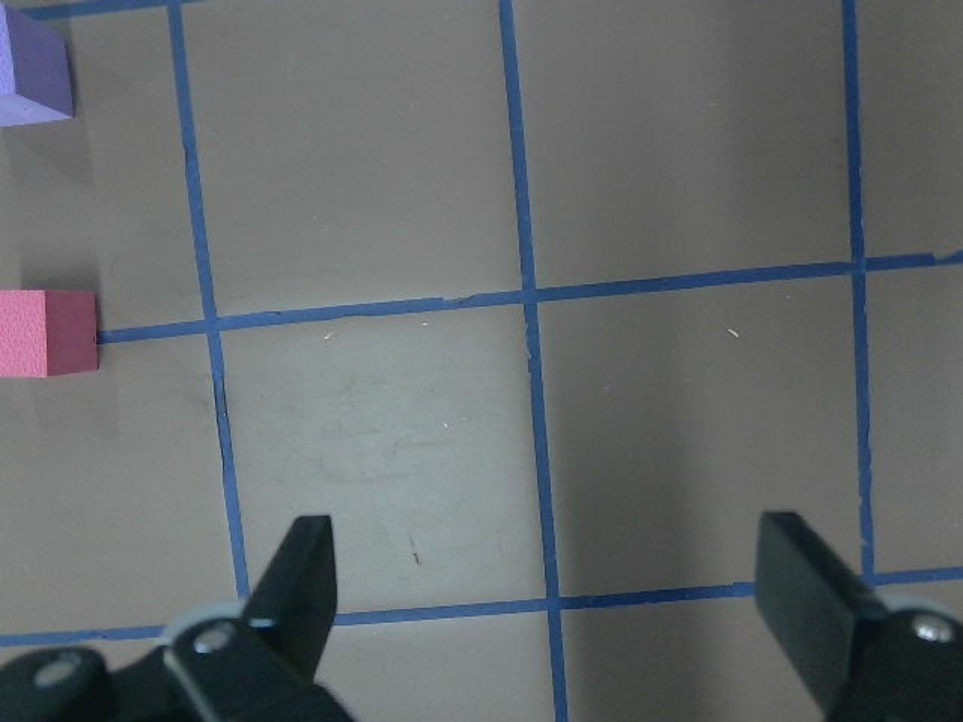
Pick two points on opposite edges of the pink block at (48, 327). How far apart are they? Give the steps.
True span: about 5.6 cm
Edges: (48, 292), (48, 375)
Apparent span = 375 - 292 = 83 px
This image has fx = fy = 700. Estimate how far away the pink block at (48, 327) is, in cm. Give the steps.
Distance from the camera = focal length * true span / apparent span = 700 * 5.6 / 83 = 47.2 cm
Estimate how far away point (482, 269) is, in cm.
51.8
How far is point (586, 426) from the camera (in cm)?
52.7
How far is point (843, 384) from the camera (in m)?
0.519
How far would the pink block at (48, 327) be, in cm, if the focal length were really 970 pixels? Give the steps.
Distance from the camera = focal length * true span / apparent span = 970 * 5.6 / 83 = 65.4 cm
